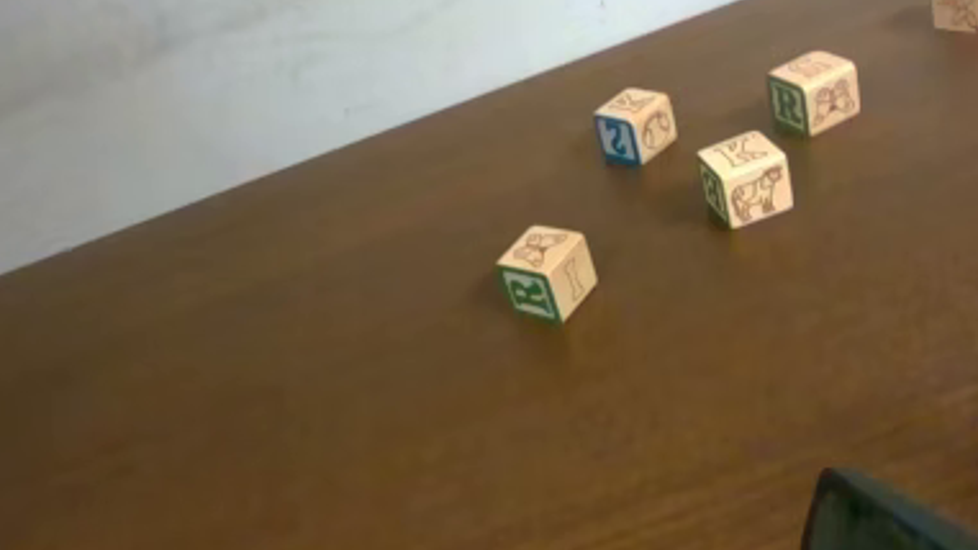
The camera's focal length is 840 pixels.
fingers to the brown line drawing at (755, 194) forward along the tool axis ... 27.7 cm.
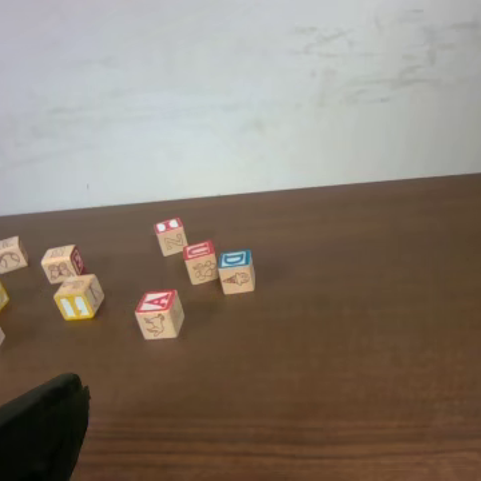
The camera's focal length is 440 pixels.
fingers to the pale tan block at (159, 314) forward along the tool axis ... 23.6 cm.
